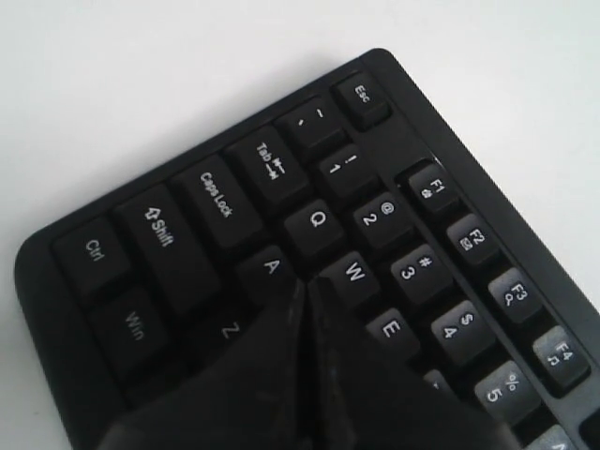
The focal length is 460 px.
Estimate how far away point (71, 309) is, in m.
0.131
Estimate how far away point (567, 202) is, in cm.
16.5
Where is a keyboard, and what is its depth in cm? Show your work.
Location: (347, 183)
Endpoints: (21, 249), (547, 249)
Apparent span = 547 − 21 = 526 px
True span ≈ 15.6 cm
Depth = focal length × true span / apparent span = 460 × 15.6 / 526 = 13.6 cm
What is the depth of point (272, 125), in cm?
15.0
